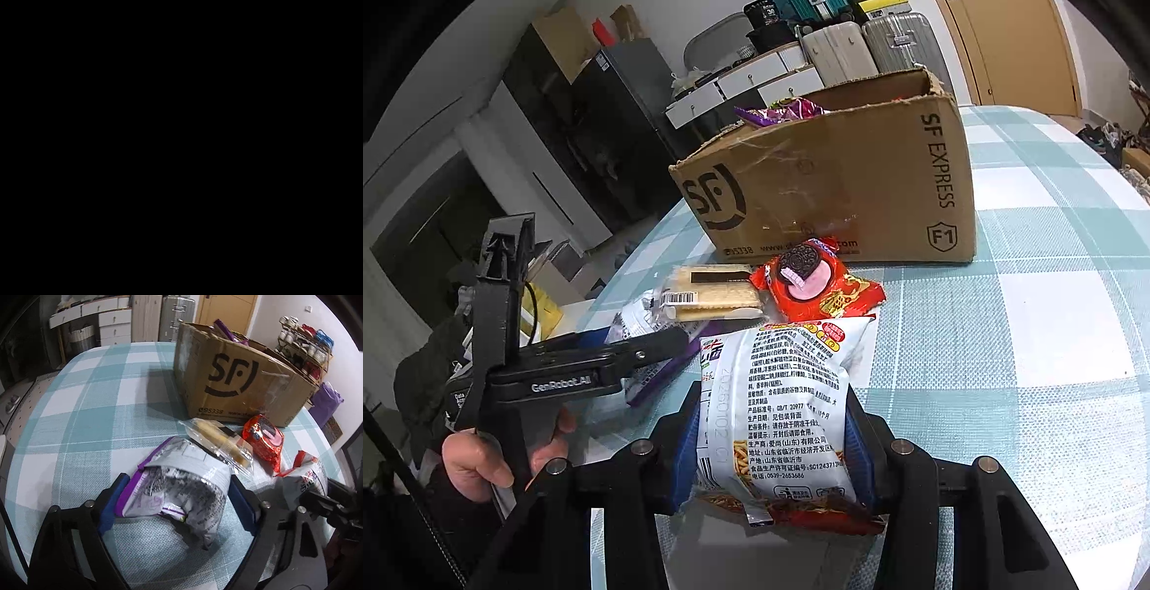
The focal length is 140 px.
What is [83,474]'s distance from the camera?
11.6 cm

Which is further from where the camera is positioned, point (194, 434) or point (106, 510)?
point (194, 434)

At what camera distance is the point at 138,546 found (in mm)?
87

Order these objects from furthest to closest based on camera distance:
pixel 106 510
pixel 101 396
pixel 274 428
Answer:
1. pixel 101 396
2. pixel 274 428
3. pixel 106 510

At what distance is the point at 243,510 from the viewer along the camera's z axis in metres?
0.07

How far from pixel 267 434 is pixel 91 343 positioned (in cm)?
181.5

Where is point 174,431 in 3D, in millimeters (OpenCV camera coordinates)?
(-4, -7, 166)

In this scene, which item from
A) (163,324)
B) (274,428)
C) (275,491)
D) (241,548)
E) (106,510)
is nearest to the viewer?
(106,510)

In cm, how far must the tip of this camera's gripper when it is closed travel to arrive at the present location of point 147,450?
4.1

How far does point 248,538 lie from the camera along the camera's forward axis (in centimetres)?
9.7

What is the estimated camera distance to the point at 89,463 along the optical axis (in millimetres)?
124

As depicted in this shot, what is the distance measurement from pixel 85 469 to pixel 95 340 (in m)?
1.77

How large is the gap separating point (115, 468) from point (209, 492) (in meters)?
0.09

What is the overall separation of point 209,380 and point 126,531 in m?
0.16

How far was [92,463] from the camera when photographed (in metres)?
0.12

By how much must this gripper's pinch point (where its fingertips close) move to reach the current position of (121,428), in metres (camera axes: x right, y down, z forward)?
(-0.068, -0.046, 0.028)

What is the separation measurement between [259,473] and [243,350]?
0.452 ft

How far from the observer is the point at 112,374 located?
0.23 metres

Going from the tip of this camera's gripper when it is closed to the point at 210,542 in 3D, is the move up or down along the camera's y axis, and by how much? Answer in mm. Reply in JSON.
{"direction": "down", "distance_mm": 42}

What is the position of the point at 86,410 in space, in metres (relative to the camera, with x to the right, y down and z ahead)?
(-0.133, -0.040, 0.169)

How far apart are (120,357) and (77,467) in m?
0.29

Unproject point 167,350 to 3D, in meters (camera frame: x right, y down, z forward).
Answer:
(-0.028, -0.246, 0.341)

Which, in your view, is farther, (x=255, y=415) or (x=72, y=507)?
(x=255, y=415)

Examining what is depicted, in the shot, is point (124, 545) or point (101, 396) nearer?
point (124, 545)

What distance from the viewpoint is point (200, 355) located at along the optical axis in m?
0.12

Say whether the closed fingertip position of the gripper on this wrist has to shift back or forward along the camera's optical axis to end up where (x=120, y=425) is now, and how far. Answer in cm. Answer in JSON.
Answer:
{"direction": "forward", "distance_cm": 3.0}

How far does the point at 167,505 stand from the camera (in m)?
0.09
